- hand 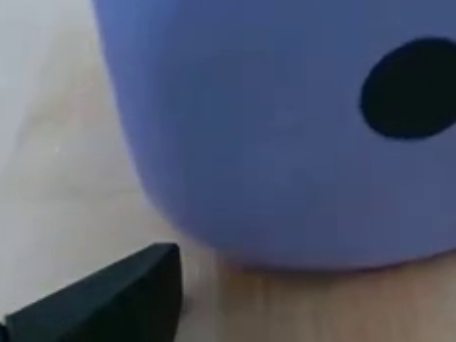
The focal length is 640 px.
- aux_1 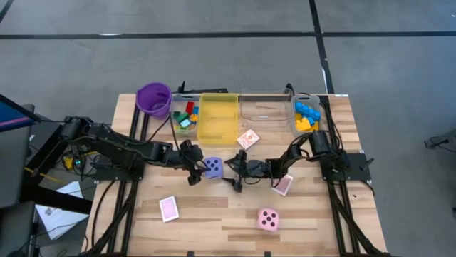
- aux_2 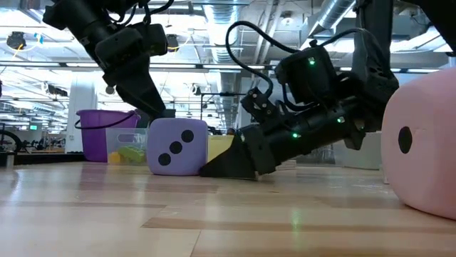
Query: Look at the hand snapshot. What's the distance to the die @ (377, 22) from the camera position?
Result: 7.1 cm
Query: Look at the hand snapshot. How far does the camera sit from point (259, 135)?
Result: 8.0 cm
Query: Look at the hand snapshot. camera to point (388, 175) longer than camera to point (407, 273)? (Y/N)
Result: N
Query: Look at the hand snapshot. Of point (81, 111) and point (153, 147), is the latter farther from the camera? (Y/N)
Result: N
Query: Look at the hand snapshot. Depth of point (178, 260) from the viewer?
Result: 11.0 cm
